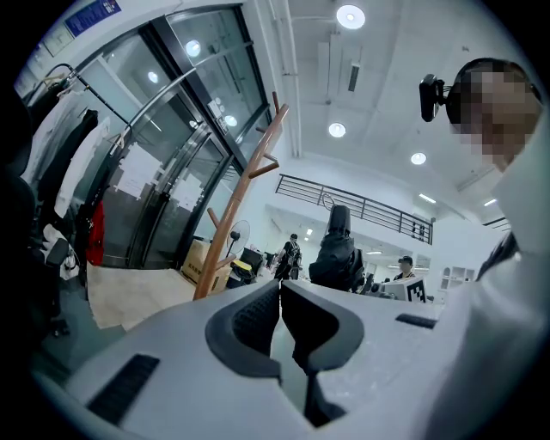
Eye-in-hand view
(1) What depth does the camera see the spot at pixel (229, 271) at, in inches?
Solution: About 83 inches.
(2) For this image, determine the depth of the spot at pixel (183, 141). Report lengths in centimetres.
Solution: I'd say 142 centimetres.
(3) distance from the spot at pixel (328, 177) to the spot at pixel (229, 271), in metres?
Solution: About 4.09 metres apart.
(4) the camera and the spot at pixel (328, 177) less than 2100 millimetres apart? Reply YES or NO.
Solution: NO
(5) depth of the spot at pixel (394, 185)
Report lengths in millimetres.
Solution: Somewhere near 3751 millimetres.
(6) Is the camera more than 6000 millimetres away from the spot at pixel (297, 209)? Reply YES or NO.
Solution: NO
